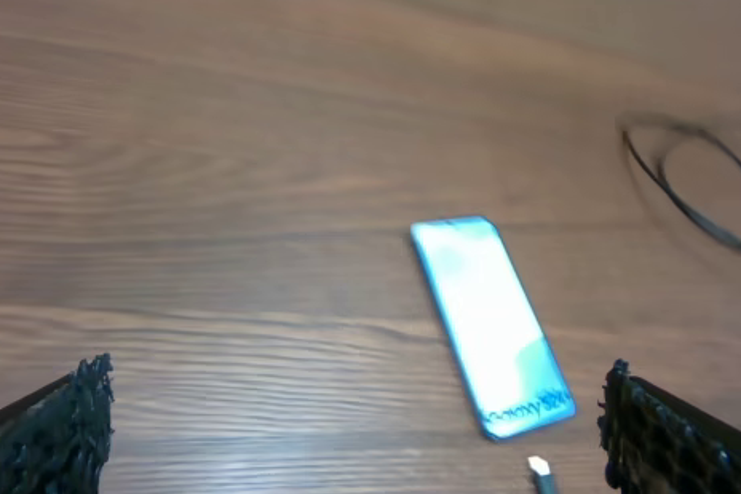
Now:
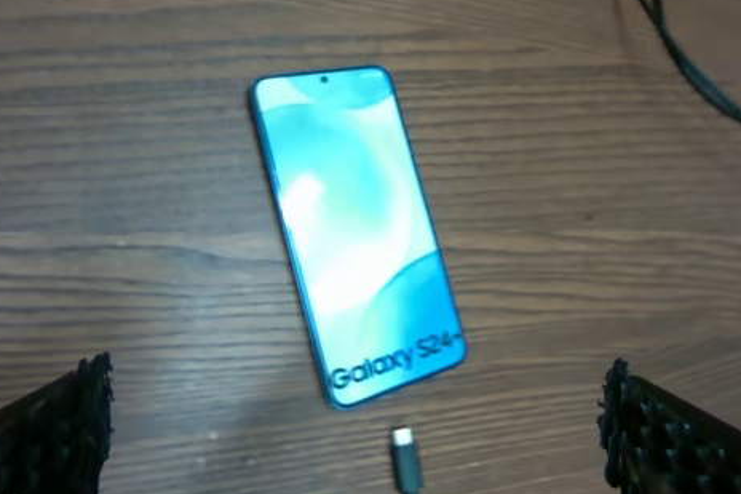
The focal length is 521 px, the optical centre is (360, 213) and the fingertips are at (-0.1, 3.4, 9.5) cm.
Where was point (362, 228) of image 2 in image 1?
[495, 316]
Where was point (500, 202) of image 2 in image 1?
[578, 309]
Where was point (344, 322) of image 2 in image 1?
[490, 380]
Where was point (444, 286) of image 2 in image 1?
[553, 362]
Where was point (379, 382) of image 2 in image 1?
[520, 424]
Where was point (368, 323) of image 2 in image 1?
[506, 382]
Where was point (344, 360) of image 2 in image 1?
[494, 406]
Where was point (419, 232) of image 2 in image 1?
[529, 323]
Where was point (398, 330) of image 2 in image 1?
[527, 389]
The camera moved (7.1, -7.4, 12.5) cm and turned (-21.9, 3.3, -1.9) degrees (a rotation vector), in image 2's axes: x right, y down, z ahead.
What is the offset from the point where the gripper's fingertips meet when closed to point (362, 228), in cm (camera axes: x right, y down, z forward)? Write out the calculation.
Same point in image 1: (495, 316)
Lens distortion: small
Without the rotation = (495, 316) rotated by (21.9, -3.3, 1.9) degrees = (463, 118)
Shift in y = 118 − 228 = -110 px
Pixels from centre = 118 − 213 = -95 px
Depth = (focal length × move down − pixels from centre × move ahead) / shift = (521 × (-7.4) − (-95) × 12.5) / (-110) = (-3855.4 − (-1187.5)) / (-110) = -2667.9 / (-110) = 24.3 cm
Right of the camera = (x − centre x) × depth / focal length = (362 − 360) × 24.3 / 521 = 0.1 cm
Down from the camera = (y − centre y) × depth / focal length = (228 − 213) × 24.3 / 521 = 0.7 cm
Offset = (right, down, depth) − fingertips = (0.1, 0.7, 24.3) − (-0.1, 3.4, 9.5) = (0.2, -2.7, 14.8) cm
Is that point where the fingertips would close? no
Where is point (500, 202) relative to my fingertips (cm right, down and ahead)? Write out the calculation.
Same point in image 1: (578, 309)
Lens distortion: small
Without the rotation = (578, 309) rotated by (21.9, -3.3, 1.9) degrees = (544, 114)
Shift in y = 114 − 202 = -88 px
Pixels from centre = 114 − 213 = -99 px
Depth = (focal length × move down − pixels from centre × move ahead) / shift = (521 × (-7.4) − (-99) × 12.5) / (-88) = (-3855.4 − (-1237.5)) / (-88) = -2617.9 / (-88) = 29.7 cm
Right of the camera = (x − centre x) × depth / focal length = (500 − 360) × 29.7 / 521 = 8.0 cm
Down from the camera = (y − centre y) × depth / focal length = (202 − 213) × 29.7 / 521 = -0.6 cm
Offset = (right, down, depth) − fingertips = (8.0, -0.6, 29.7) − (-0.1, 3.4, 9.5) = (8.1, -4.0, 20.2) cm
Is that point where the fingertips would close? no
